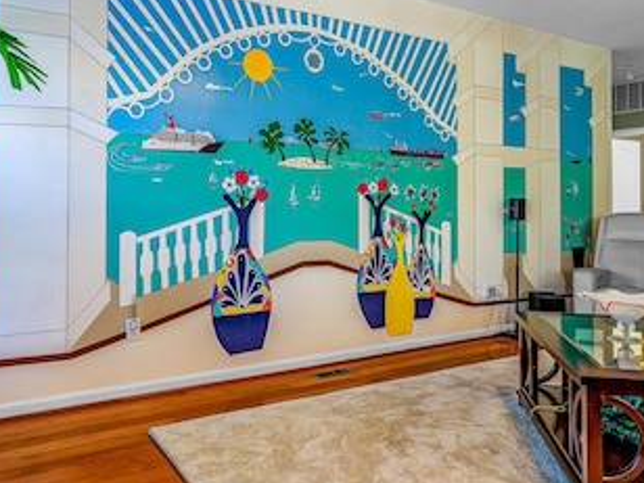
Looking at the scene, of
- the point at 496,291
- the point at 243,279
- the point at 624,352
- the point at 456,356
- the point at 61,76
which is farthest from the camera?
the point at 496,291

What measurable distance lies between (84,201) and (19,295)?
59 centimetres

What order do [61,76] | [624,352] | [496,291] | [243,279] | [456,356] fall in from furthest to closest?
[496,291], [456,356], [243,279], [61,76], [624,352]

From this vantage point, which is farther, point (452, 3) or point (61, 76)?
point (452, 3)

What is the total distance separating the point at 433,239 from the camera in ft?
13.6

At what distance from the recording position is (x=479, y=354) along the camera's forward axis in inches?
154

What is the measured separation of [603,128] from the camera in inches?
207

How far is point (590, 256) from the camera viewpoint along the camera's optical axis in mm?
5272

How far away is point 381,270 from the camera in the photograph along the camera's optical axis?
386 cm

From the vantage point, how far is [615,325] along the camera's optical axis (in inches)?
106

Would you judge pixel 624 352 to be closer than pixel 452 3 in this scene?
Yes

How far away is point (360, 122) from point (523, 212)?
5.49 feet

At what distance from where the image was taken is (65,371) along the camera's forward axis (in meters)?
2.73

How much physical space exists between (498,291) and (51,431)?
11.7 feet

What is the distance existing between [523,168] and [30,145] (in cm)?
396

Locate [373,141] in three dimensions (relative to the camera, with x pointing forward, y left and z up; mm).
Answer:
(3813, -359, 761)

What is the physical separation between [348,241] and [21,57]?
2.34 m

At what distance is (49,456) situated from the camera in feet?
7.18

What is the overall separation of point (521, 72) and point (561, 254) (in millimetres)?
1730

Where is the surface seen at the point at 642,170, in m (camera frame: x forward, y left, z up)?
(8.02, -4.74, 1.10)

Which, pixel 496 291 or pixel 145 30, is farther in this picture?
pixel 496 291

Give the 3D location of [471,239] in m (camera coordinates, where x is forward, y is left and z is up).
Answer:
(4.37, -1.21, 0.04)

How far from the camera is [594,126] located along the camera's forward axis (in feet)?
17.1
